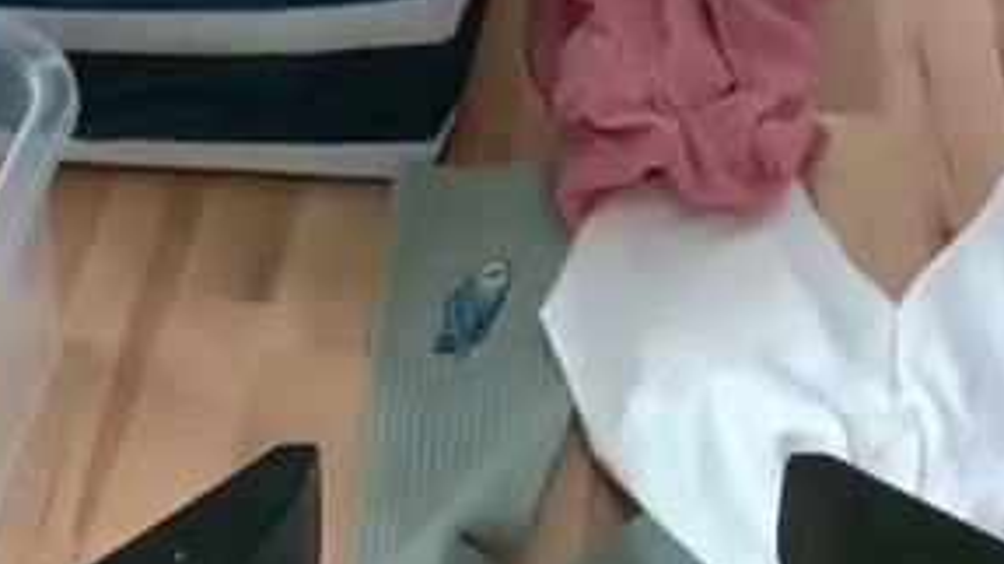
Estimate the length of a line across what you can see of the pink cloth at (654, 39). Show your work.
Physical size: about 13.4 cm
Opposite edges: (532, 17), (811, 68)
Size in pixels = sqrt((811 - 532)^2 + (68 - 17)^2) = 284 px
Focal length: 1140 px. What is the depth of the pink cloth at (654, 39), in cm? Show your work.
Distance from the camera = focal length * physical size / size in pixels = 1140 * 13.4 / 284 = 53.8 cm
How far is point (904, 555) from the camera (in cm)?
8.2
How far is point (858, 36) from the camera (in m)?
0.554
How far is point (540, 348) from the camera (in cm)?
45.2
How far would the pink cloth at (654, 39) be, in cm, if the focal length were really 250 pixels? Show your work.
Distance from the camera = focal length * physical size / size in pixels = 250 * 13.4 / 284 = 11.8 cm
